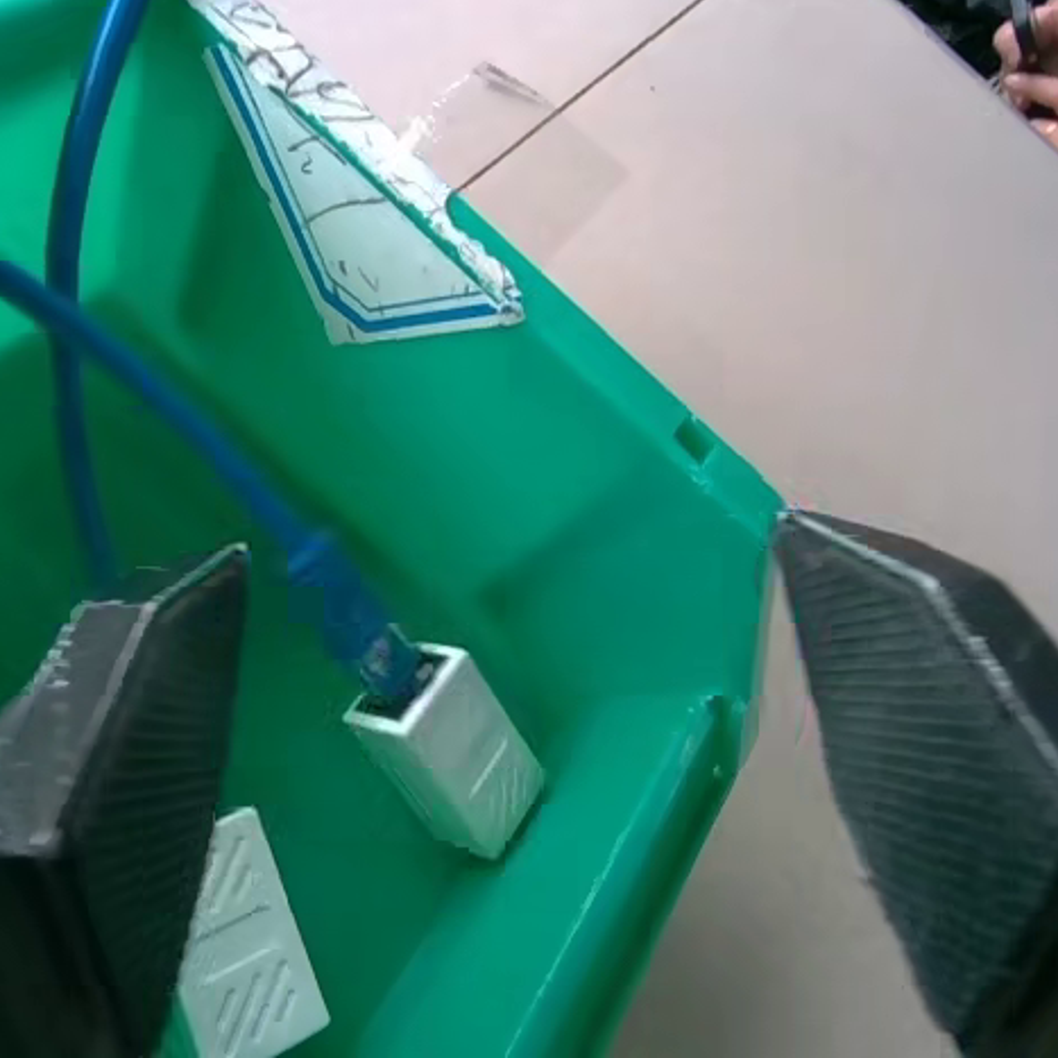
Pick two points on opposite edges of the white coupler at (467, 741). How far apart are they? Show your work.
Real size ~ 2.6 cm
Edge pixels: (402, 795), (506, 711)
Size in the image = sqrt((506 - 402)**2 + (795 - 711)**2) = 134 px
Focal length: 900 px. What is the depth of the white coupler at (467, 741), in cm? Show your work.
Depth = focal length * real size / size in the image = 900 * 2.6 / 134 = 17.5 cm
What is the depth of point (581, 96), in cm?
31.8
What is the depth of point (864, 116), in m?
0.384
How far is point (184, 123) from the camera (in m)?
0.154
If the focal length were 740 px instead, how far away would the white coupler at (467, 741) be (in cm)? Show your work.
Depth = focal length * real size / size in the image = 740 * 2.6 / 134 = 14.4 cm
